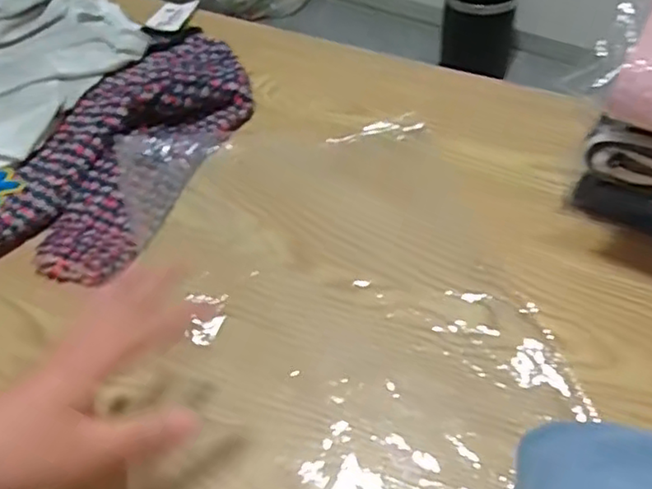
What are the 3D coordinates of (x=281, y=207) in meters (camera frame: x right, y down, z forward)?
(-0.039, -0.032, 0.561)

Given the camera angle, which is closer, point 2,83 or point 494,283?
point 494,283

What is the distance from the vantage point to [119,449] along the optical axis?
303 millimetres

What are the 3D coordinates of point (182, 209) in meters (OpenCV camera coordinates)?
(-0.127, -0.031, 0.566)

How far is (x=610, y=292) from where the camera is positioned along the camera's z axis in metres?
0.479

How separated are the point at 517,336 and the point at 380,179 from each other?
0.205m

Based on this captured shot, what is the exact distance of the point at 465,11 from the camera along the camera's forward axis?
2010mm

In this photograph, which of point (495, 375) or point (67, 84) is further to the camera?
point (67, 84)

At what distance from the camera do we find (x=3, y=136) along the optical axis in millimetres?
616

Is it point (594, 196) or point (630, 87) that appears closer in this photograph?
point (630, 87)

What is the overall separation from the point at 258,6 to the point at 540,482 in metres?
2.381

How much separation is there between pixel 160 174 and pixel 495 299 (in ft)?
1.029

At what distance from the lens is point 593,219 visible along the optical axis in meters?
0.528

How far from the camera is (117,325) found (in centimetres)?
33.3

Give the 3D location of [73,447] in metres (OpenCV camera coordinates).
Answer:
(-0.115, 0.093, 0.290)

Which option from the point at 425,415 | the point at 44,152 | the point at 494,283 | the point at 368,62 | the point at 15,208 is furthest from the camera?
the point at 368,62

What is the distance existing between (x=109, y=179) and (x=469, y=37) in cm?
172.9

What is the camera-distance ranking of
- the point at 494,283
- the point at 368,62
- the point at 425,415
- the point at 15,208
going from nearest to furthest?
the point at 425,415 < the point at 494,283 < the point at 15,208 < the point at 368,62

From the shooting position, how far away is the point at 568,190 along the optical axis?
553 mm

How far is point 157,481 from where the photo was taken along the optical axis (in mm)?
385

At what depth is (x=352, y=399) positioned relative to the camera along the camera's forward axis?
0.422m

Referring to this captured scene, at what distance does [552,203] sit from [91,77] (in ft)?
1.565

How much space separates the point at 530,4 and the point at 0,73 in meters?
1.715
